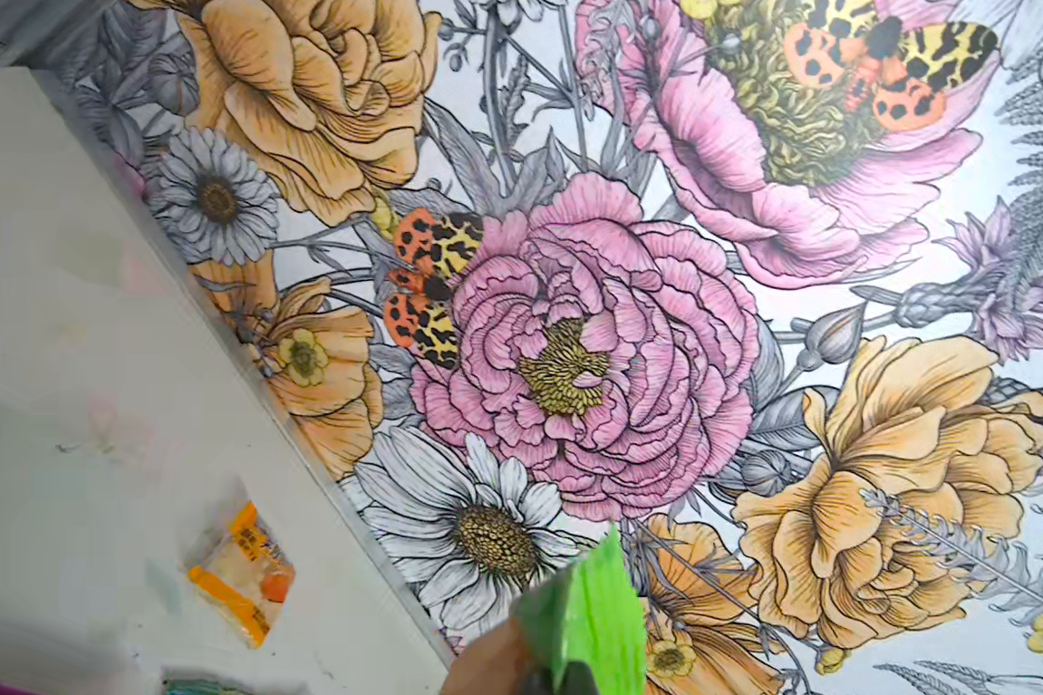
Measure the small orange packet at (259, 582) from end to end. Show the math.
Actual span ≈ 8.0 cm
Edges: (220, 541), (281, 606)
Apparent span = √((281 - 220)² + (606 - 541)²) = 89 px
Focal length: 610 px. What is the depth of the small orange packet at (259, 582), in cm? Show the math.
Distance = focal length × actual span / apparent span = 610 × 8.0 / 89 = 54.8 cm
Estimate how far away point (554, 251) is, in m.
0.58
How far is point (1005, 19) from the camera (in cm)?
45.9
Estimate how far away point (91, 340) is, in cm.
50.6
